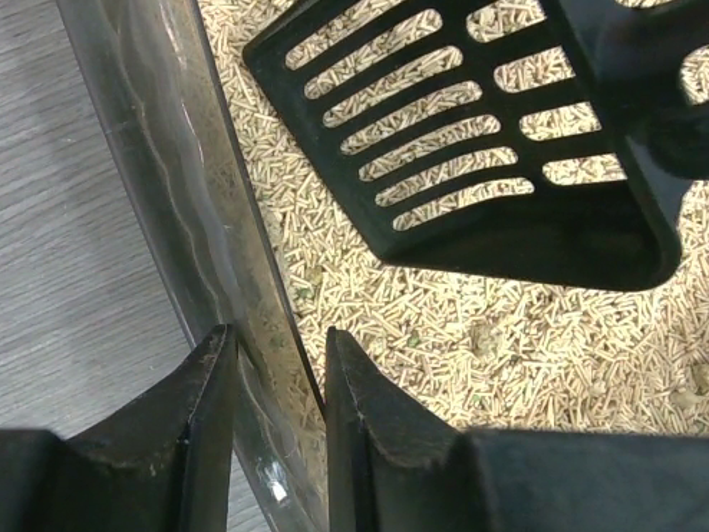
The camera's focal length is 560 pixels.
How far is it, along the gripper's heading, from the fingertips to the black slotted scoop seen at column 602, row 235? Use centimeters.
1.3 centimeters
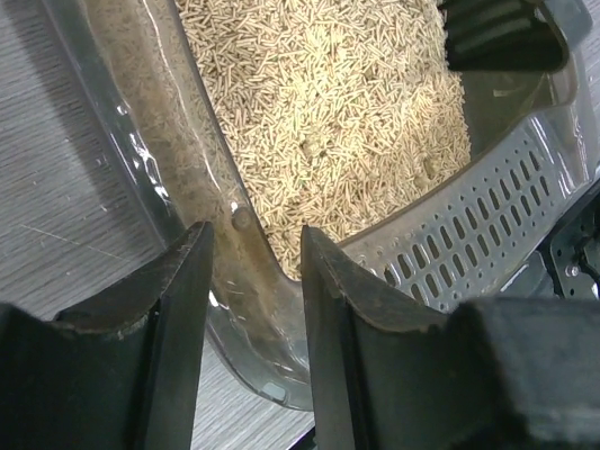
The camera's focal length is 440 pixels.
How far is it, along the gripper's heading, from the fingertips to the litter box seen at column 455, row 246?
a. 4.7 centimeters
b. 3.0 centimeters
b
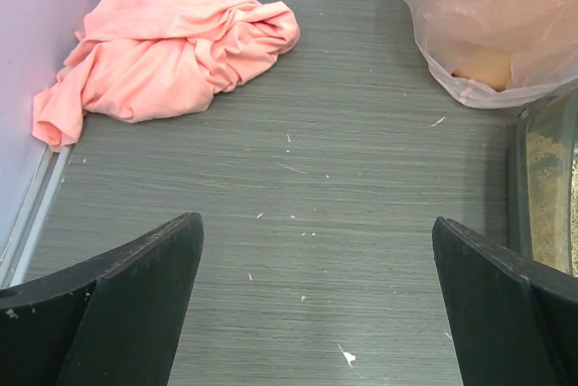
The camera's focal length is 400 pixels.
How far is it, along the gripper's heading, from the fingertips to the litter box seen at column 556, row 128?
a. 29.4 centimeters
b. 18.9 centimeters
b
